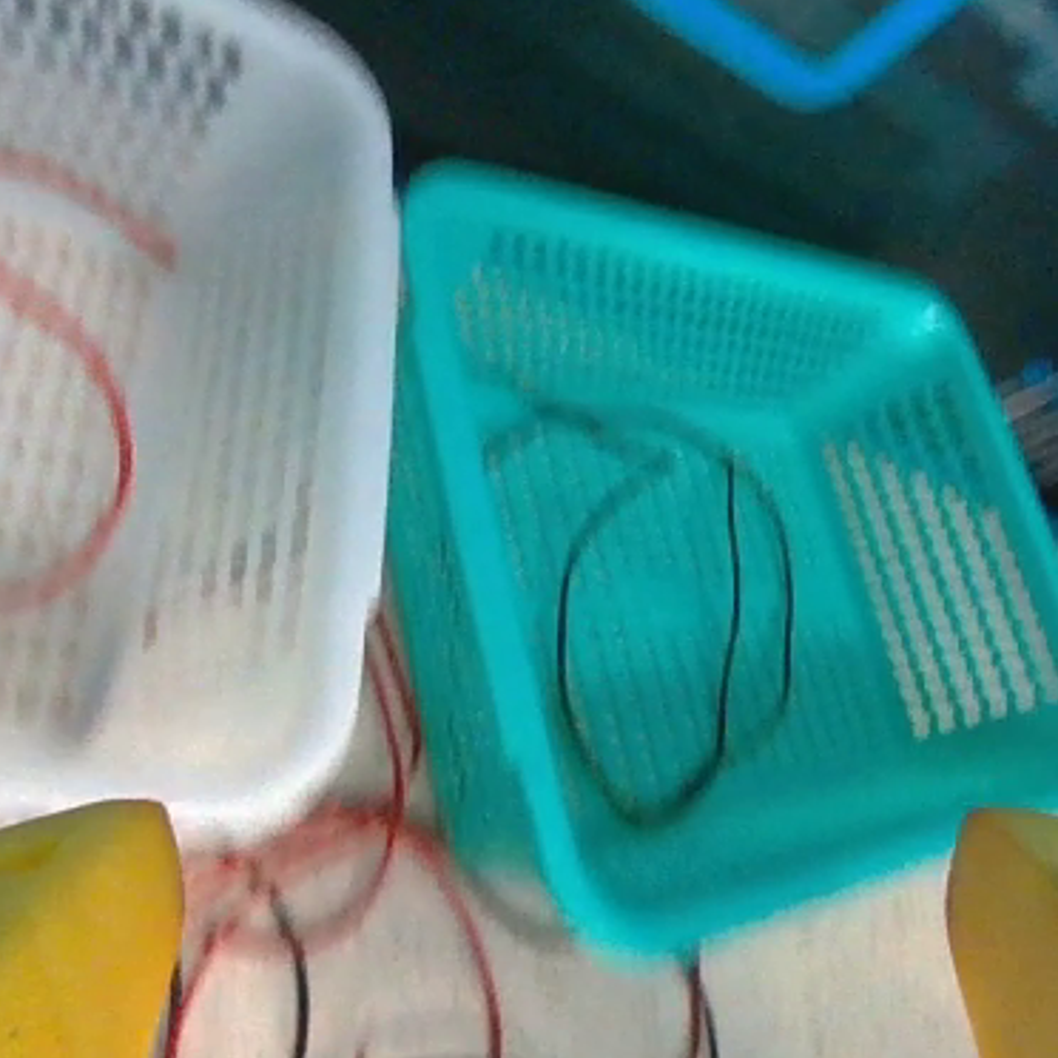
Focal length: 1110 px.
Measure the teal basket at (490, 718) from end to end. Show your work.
Physical size ≈ 26.6 cm
Endpoints: (562, 188), (829, 896)
Apparent size = √((829 - 562)² + (896 - 188)²) = 757 px
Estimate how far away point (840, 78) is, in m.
0.481
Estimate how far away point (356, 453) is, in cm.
31.4
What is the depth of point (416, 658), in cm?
40.4
